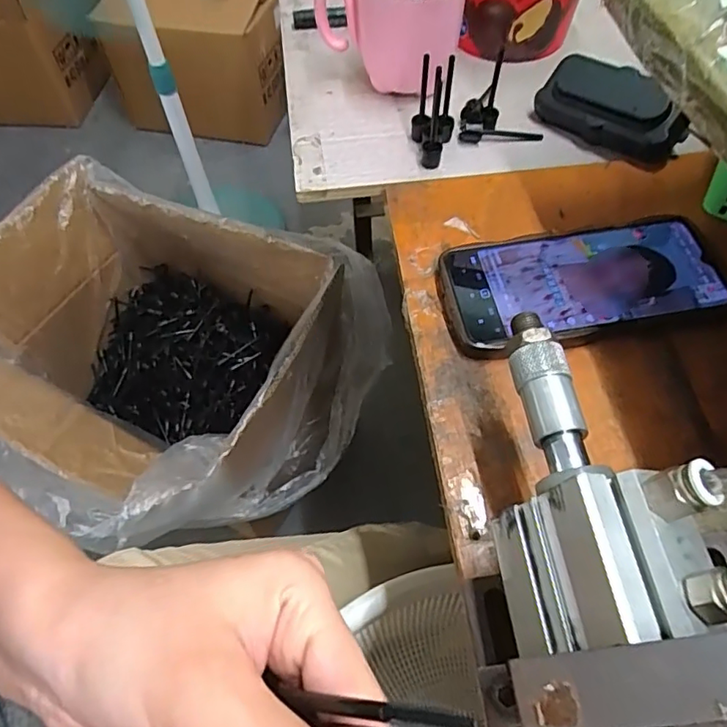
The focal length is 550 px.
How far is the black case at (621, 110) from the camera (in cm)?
39.8
